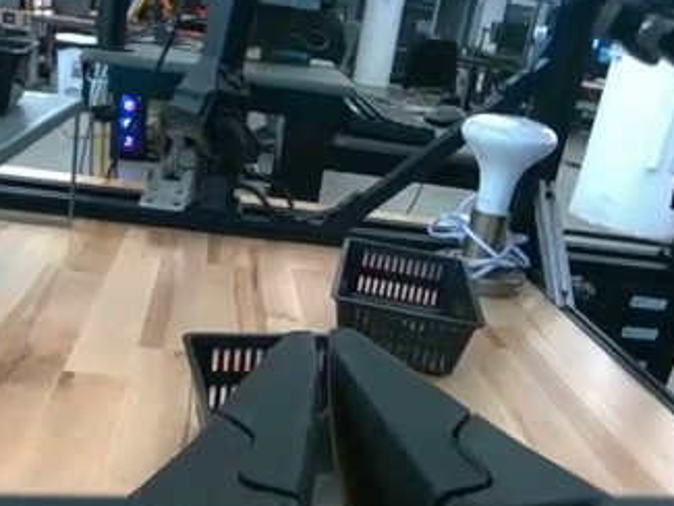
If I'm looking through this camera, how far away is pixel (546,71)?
Around 0.730 m.
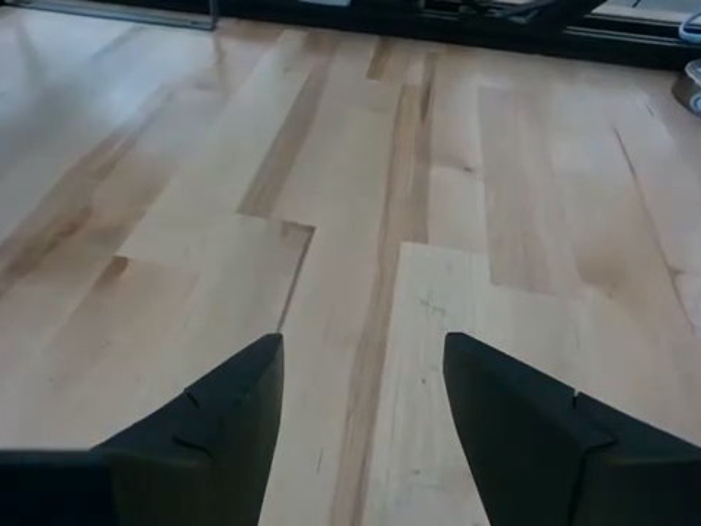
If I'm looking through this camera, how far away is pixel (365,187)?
Around 0.267 m.
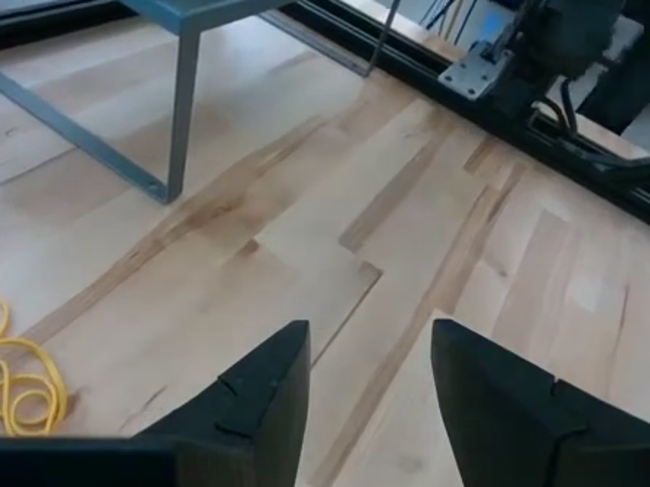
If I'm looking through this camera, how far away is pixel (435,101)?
Around 0.540 m.
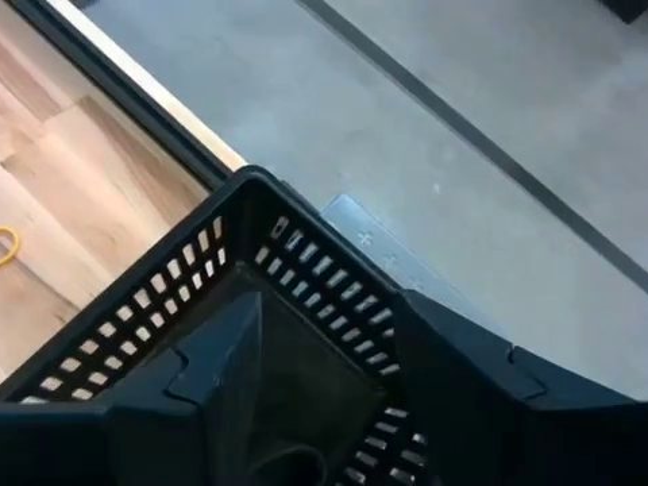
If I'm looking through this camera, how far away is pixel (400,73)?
Around 1.669 m.
